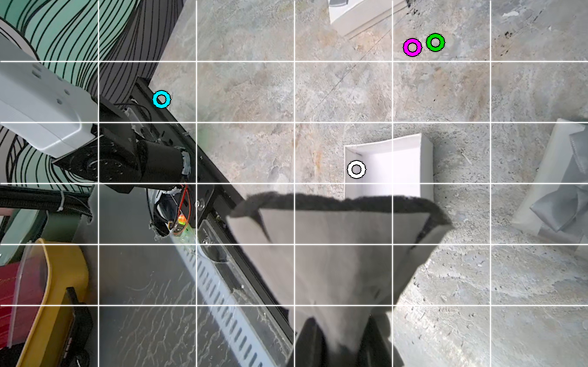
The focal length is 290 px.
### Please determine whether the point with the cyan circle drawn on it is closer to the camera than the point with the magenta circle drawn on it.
No

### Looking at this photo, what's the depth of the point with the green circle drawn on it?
252 mm

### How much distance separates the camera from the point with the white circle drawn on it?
283 mm

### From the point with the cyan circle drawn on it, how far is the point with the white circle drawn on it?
454 mm

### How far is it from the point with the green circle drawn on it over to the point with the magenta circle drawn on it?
22 mm

